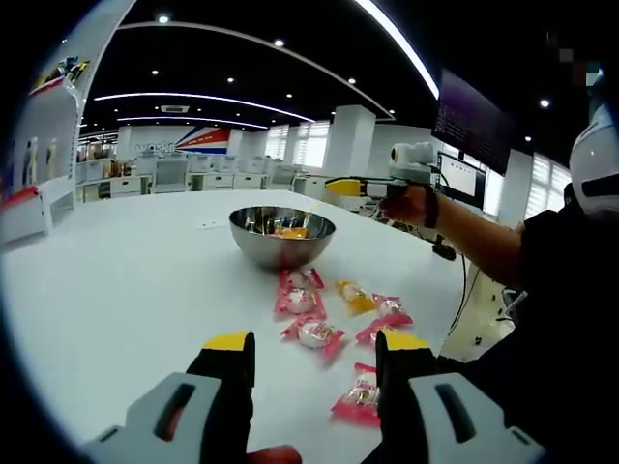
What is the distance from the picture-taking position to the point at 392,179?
32.7cm

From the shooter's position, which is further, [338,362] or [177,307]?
[177,307]

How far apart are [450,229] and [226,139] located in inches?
296.26

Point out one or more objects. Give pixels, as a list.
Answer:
- white table [126,280]
- steel bowl [281,235]

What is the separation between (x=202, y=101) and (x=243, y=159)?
4074mm

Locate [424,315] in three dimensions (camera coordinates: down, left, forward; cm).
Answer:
(13.7, -18.4, 29.5)

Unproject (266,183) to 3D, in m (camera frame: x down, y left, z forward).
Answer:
(-0.723, 0.687, 2.697)

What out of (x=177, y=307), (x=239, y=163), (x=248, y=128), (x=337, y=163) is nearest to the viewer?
(x=177, y=307)

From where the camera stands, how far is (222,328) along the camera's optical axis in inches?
8.42

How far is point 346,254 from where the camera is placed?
496mm

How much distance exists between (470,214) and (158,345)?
0.510 metres

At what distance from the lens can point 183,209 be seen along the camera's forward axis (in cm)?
63.0

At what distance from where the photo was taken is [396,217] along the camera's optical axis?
0.356m

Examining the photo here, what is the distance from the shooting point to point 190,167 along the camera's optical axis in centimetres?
189.9

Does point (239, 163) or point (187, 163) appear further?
point (239, 163)

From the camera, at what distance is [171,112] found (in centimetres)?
427.1

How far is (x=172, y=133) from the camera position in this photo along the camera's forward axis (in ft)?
17.718

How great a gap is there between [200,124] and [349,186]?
762.7 cm
